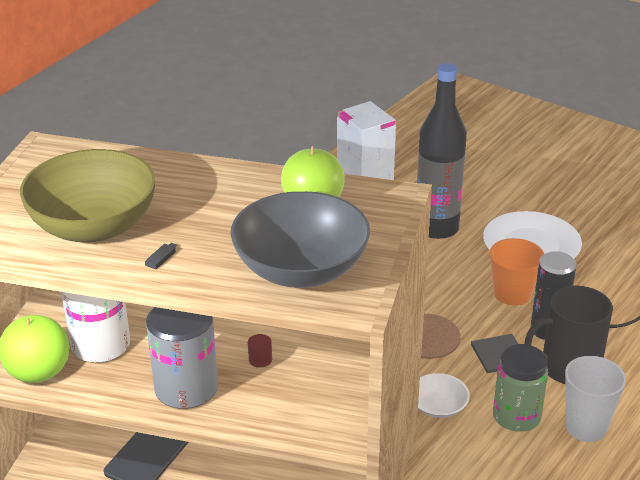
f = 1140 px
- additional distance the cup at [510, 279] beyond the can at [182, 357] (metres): 0.5
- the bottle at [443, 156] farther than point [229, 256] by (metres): 0.6
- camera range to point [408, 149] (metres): 2.1
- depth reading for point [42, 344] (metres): 1.3
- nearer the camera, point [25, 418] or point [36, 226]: point [36, 226]
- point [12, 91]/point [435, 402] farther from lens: point [12, 91]
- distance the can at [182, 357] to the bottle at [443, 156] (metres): 0.7
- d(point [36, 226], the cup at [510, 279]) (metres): 0.8
